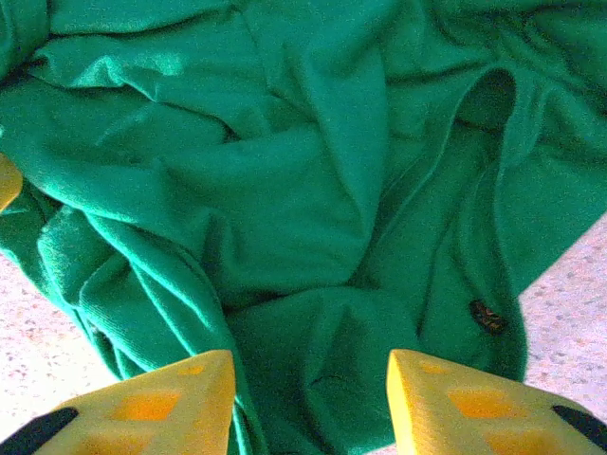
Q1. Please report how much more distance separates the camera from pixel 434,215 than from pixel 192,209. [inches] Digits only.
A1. 1.7

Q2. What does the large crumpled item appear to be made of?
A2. Soft fabric

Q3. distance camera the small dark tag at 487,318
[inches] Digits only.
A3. 6.8

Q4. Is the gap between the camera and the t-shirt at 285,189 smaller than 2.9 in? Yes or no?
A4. no

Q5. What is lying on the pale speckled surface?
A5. A crumpled green garment or cloth

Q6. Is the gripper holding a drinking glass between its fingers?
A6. No, the gripper is not holding a drinking glass.

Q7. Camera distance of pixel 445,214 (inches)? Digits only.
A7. 7.5

